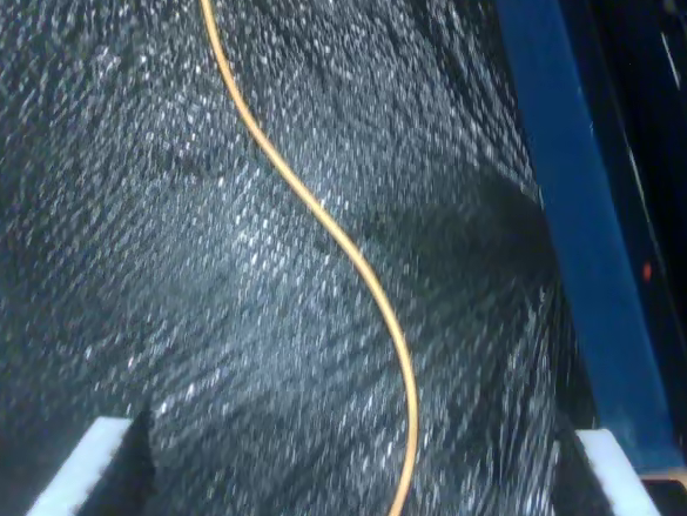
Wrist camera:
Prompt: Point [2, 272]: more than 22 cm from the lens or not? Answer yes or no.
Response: Yes

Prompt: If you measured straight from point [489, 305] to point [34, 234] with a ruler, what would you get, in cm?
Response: ~31.8 cm

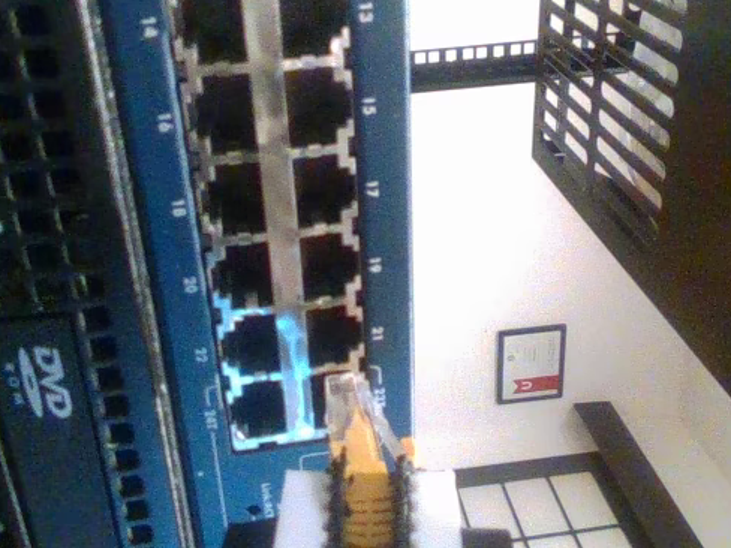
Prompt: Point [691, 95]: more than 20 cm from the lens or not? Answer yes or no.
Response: Yes

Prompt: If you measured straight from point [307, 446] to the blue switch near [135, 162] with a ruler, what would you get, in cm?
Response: ~6.2 cm

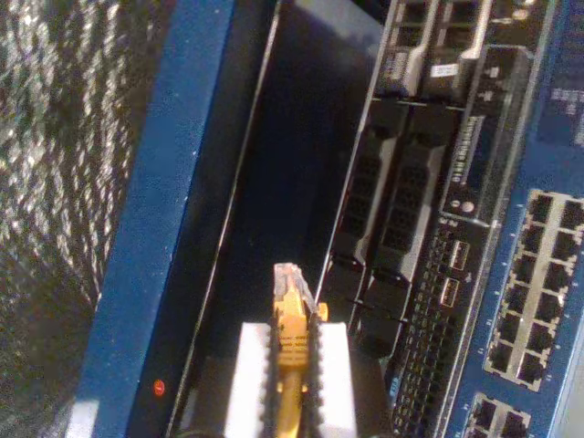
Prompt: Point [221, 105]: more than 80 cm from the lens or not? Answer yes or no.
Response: No

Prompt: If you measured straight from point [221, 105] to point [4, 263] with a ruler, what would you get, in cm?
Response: ~15.3 cm

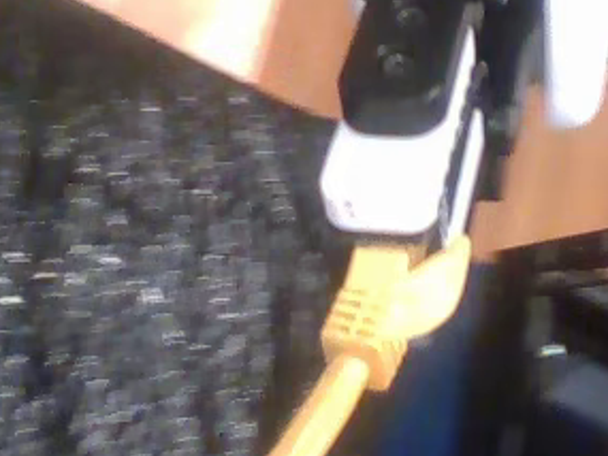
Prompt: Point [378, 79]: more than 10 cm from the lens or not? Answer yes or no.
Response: Yes

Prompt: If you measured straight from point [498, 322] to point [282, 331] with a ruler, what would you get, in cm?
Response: ~14.4 cm

